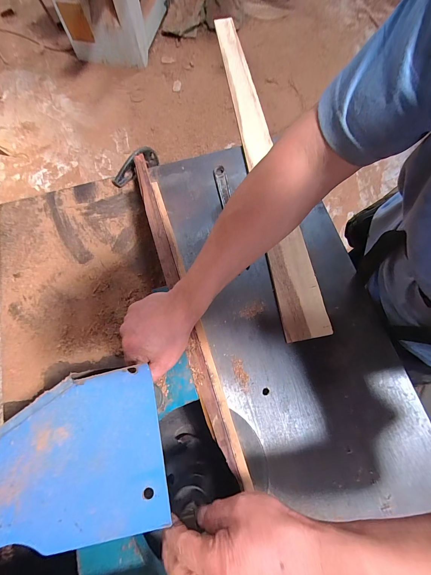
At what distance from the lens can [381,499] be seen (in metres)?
0.397

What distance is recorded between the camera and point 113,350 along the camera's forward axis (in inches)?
18.72

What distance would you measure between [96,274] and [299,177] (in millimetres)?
407

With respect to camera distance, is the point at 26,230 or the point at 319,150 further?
the point at 26,230

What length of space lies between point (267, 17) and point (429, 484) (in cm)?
284.3

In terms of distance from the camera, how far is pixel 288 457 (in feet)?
1.390

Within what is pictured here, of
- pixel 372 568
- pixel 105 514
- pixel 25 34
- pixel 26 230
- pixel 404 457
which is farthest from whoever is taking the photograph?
pixel 25 34

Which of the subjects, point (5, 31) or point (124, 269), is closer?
point (124, 269)

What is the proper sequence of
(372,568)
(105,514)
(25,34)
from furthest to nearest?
(25,34) > (105,514) > (372,568)

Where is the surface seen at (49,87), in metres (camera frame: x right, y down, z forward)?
(-1.034, -1.247, 1.683)

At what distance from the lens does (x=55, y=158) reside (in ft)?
5.125

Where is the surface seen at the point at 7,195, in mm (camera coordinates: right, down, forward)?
(-1130, -500, 1467)

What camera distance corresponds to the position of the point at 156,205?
17.83 inches

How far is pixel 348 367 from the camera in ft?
1.499

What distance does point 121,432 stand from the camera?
278mm

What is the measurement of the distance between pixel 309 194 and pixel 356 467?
0.407 m

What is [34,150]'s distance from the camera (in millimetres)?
1562

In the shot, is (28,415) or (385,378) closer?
(28,415)

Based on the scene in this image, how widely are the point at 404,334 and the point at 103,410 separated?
18.06 inches

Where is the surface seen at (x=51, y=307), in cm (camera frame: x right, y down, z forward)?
(-30.7, 3.7, 50.5)

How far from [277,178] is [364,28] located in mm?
2670

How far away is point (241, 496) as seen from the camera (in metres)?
0.251

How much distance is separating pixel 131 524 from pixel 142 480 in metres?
0.037
